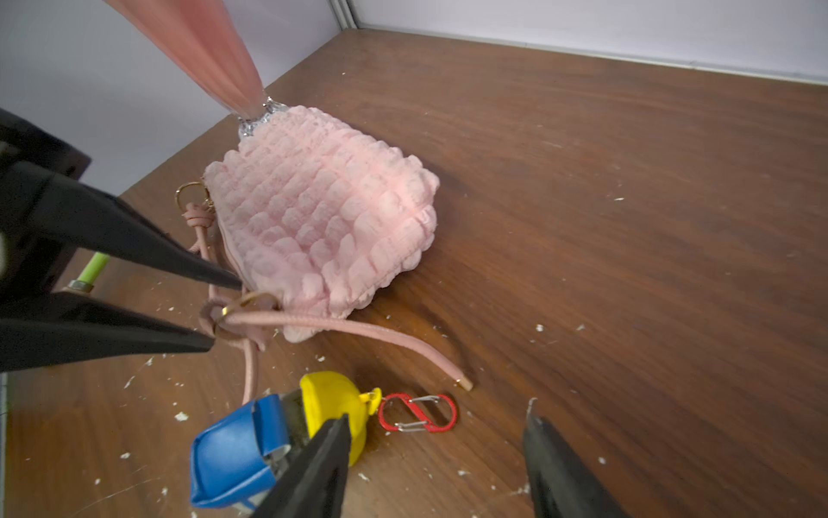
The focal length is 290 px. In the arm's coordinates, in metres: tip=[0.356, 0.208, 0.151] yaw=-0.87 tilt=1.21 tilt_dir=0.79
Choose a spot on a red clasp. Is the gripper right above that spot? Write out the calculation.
Red clasp: pixel (417, 419)
Spot straight below the gripper: (466, 478)
Gap right in the picture ~ -0.031 m
Gap up in the picture ~ 0.031 m
Picture right, in the arm's axes = (cos(yaw), sin(yaw)) = (cos(-0.87), sin(-0.87)) = (0.645, -0.764)
Picture up, in the arm's axes = (-sin(yaw), cos(yaw)) = (0.764, 0.645)
Move = gap right * picture right + gap up * picture up = -0.031 * (0.645, -0.764) + 0.031 * (0.764, 0.645) = (0.004, 0.044) m
Target = tip + move = (0.356, 0.208) + (0.004, 0.044) = (0.360, 0.252) m
Distance to move = sqrt(0.004**2 + 0.044**2) = 0.044 m
Lined up (within 0.02 m)? 0.044 >= 0.02, so no
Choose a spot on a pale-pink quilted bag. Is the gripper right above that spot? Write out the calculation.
Pale-pink quilted bag: pixel (323, 215)
Spot straight below the gripper: (466, 478)
Gap right in the picture ~ -0.106 m
Gap up in the picture ~ 0.176 m
Picture right, in the arm's axes = (cos(yaw), sin(yaw)) = (cos(-0.87), sin(-0.87)) = (0.645, -0.764)
Picture up, in the arm's axes = (-sin(yaw), cos(yaw)) = (0.764, 0.645)
Move = gap right * picture right + gap up * picture up = -0.106 * (0.645, -0.764) + 0.176 * (0.764, 0.645) = (0.066, 0.195) m
Target = tip + move = (0.356, 0.208) + (0.066, 0.195) = (0.422, 0.403) m
Distance to move = sqrt(0.066**2 + 0.195**2) = 0.206 m
Lined up (within 0.02 m)? 0.206 >= 0.02, so no
